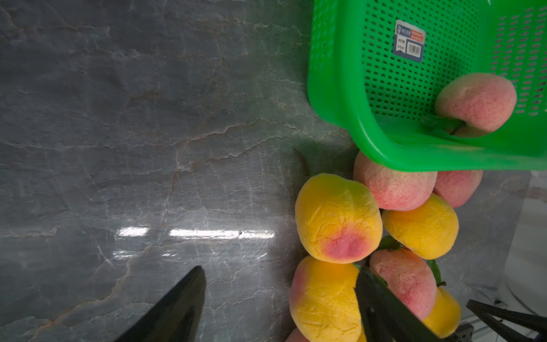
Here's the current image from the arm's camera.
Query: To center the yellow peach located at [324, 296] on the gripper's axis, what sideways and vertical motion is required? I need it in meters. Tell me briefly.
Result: Go 0.041 m right and 0.081 m down.
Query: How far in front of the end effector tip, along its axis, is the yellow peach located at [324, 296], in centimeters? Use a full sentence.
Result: The gripper's remaining advance to be level with the yellow peach located at [324, 296] is 4.0 cm.
